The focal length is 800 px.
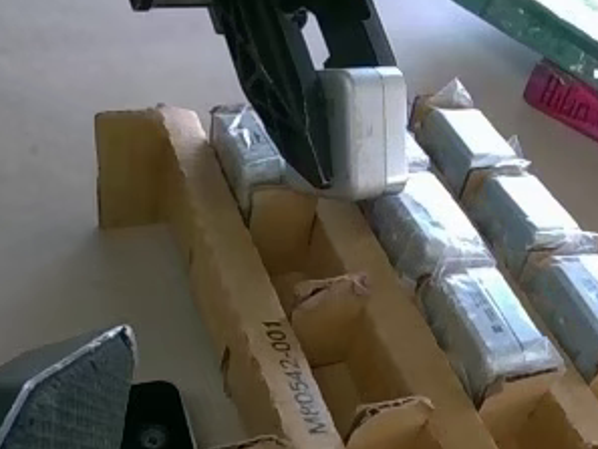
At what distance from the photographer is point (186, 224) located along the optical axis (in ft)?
0.965

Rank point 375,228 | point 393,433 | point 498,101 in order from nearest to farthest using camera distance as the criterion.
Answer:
1. point 393,433
2. point 375,228
3. point 498,101

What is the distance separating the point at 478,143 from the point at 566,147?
4.86 inches

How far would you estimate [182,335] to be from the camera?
286 mm

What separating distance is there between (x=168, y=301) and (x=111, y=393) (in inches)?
8.06

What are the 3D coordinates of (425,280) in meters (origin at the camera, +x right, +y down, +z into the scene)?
(0.042, 0.019, 0.262)

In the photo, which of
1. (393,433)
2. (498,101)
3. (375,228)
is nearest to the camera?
(393,433)

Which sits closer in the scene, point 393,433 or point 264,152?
point 393,433

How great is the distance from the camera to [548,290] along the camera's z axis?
0.273m

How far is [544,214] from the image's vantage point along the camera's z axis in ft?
0.958

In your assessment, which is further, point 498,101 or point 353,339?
point 498,101

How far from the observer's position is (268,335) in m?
0.246

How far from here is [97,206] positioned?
0.326m

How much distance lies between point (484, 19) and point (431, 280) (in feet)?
0.824

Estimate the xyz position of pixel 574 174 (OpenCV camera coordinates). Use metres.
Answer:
(0.141, -0.026, 0.404)

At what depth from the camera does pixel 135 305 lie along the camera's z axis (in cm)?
29.3

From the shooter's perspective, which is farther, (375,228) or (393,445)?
(375,228)

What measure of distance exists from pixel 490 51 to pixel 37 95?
0.849 feet

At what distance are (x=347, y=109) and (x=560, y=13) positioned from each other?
22.0 centimetres

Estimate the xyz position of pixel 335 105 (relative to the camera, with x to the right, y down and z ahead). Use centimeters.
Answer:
(1.2, -3.7, 25.7)

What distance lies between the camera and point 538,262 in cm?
27.9

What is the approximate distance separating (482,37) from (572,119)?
89 millimetres

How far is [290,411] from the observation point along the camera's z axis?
22.6 cm
